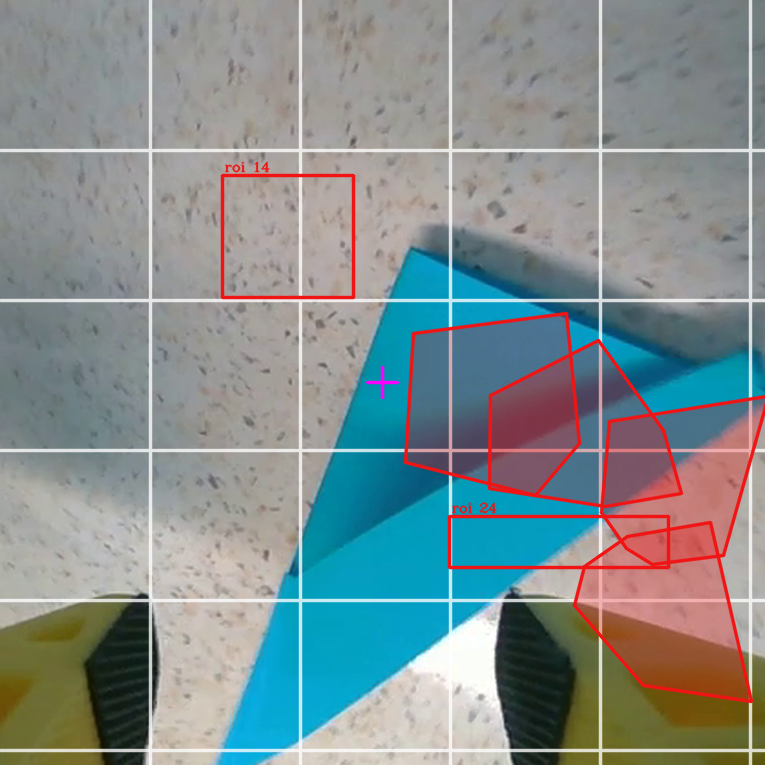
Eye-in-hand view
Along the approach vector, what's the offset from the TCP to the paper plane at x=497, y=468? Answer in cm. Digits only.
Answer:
7.3
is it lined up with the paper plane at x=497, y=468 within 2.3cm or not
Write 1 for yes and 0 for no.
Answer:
0
